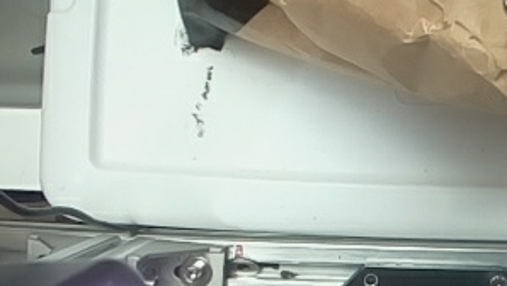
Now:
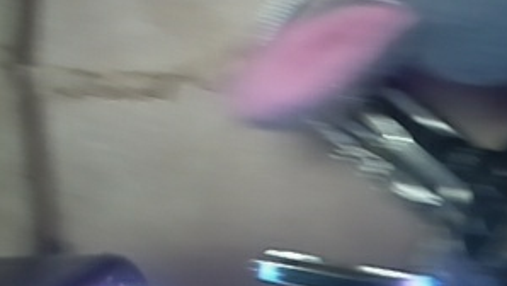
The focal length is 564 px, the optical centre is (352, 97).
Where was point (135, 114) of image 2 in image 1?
out of view
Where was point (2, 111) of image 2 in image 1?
out of view
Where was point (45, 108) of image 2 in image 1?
out of view
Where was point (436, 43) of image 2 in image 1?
out of view
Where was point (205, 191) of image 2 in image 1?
out of view
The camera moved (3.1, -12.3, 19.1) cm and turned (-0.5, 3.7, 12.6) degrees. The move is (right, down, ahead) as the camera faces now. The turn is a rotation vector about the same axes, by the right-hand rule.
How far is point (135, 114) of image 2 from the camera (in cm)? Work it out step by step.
Same point in image 1: out of view, so can't triangulate
Estimated depth ≈ 10.6 cm
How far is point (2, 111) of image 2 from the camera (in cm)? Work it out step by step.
Same point in image 1: out of view, so can't triangulate
Estimated depth ≈ 10.3 cm
